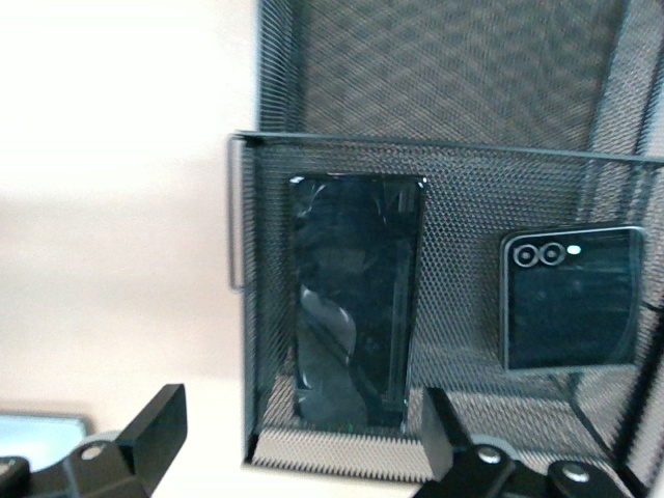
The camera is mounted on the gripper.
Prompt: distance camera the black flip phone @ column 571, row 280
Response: Looks like 21.5 cm.

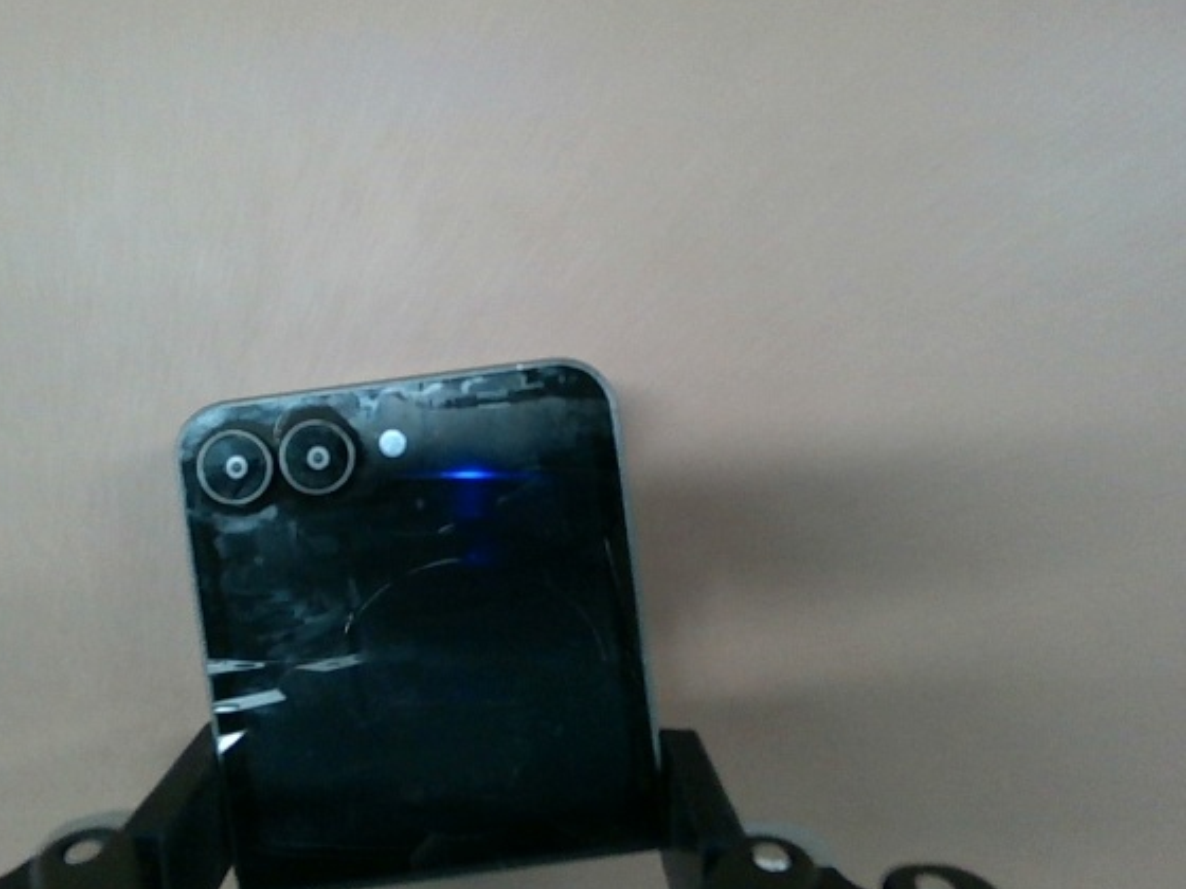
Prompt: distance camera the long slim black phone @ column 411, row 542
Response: Looks like 12.9 cm.

